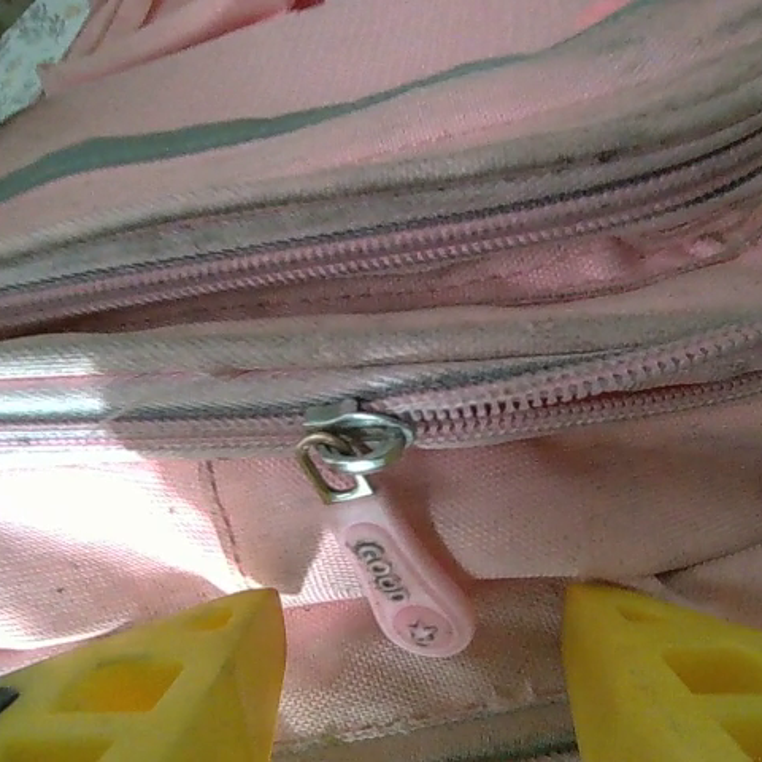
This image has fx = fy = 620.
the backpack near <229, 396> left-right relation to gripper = left
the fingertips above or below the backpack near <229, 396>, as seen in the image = below
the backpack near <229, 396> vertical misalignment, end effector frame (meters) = up: 0.033
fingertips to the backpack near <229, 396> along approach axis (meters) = 0.008
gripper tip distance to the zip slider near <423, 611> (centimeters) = 0.3
